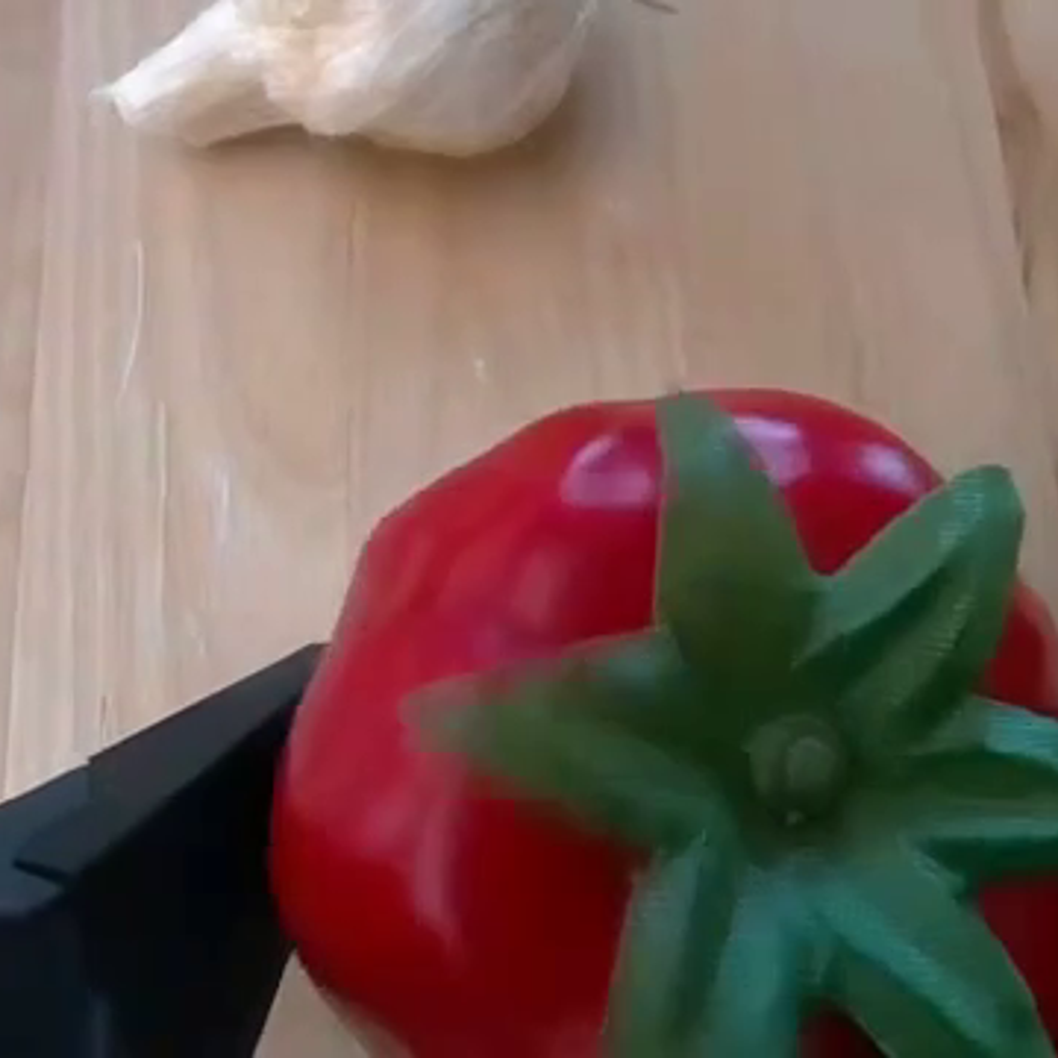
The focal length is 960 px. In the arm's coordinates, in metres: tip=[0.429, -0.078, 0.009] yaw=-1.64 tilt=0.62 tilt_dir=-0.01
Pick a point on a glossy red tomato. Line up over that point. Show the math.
Glossy red tomato: pixel (592, 648)
Spot straight below the gripper: (657, 704)
Offset right in the image ≈ -0.007 m
Offset up in the image ≈ 0.000 m
Image right, in the arm's axes = (cos(yaw), sin(yaw)) = (cos(-1.64), sin(-1.64)) = (-0.069, -0.998)
Image up, in the arm's axes = (-sin(yaw), cos(yaw)) = (0.998, -0.069)
Move = offset right × image right + offset up × image up = -0.007 × (-0.069, -0.998) + 0.000 × (0.998, -0.069) = (0.000, 0.007) m
Goal = tip + move = (0.429, -0.078) + (0.000, 0.007) = (0.429, -0.071) m
Length of the move = √(0.000² + 0.007²) = 0.007 m
Already lined up (within 0.02 m)? 0.007 < 0.02, so yes
